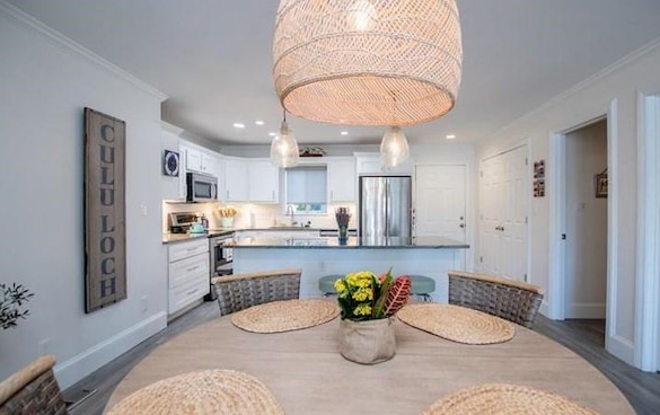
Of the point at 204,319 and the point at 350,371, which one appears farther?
the point at 204,319

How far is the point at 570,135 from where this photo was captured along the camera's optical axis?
3284mm

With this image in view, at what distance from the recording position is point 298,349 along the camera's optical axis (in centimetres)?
111

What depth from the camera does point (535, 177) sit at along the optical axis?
142 inches

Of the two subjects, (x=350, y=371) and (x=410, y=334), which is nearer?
(x=350, y=371)

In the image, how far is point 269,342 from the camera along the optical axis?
1.18 meters

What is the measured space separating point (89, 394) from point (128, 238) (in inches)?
44.3

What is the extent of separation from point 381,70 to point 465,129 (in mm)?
4249

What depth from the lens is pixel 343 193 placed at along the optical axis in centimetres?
555

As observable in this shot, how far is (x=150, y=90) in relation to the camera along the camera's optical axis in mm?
2995

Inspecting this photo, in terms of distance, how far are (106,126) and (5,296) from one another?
4.17 ft

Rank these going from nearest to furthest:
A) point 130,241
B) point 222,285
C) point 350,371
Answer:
point 350,371, point 222,285, point 130,241

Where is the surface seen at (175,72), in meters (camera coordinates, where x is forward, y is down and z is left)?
(2.66, -1.09, 1.25)

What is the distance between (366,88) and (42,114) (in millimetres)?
2117

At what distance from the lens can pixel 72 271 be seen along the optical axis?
227 centimetres

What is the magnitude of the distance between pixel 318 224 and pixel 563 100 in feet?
12.9

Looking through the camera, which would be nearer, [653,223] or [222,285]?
[222,285]

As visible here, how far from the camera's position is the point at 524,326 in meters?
1.41

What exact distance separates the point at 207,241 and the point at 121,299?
5.10 feet

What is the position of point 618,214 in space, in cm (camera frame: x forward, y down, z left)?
(246, 5, -223)

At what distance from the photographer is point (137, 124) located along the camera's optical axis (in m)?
2.88

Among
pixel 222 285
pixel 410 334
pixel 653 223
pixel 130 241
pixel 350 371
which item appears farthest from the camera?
pixel 130 241

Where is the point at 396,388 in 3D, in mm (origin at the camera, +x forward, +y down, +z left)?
(852, 469, -174)
